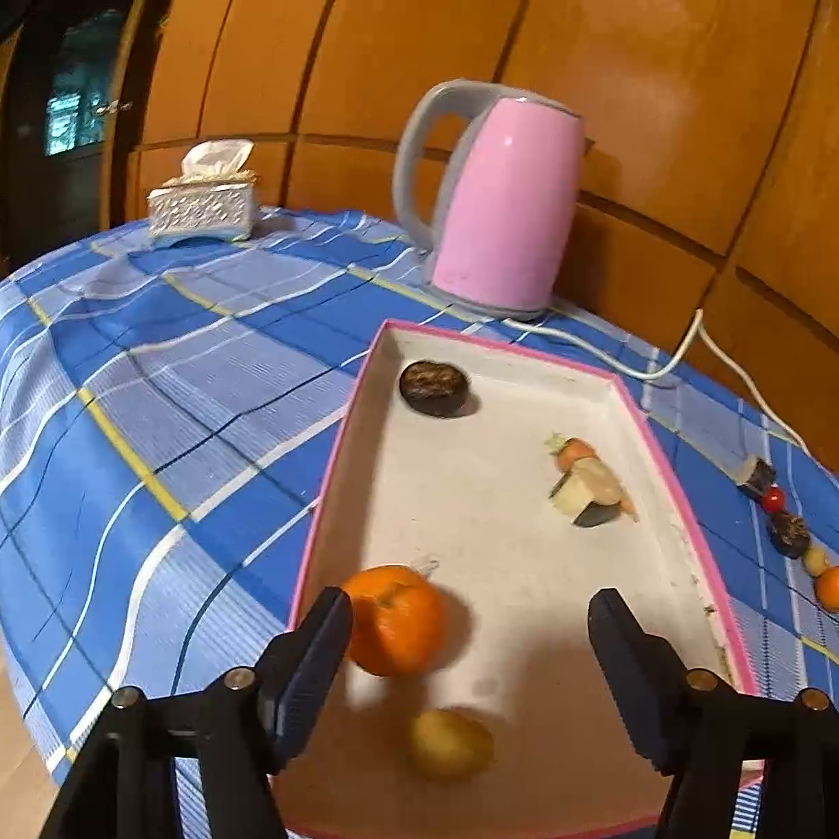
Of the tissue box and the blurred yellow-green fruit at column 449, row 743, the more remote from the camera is the tissue box.
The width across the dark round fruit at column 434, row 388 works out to 4.4 centimetres.
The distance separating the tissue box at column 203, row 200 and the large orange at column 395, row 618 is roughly 60.3 centimetres.
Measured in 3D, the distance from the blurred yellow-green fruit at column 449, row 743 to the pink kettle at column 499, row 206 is 39.2 centimetres.
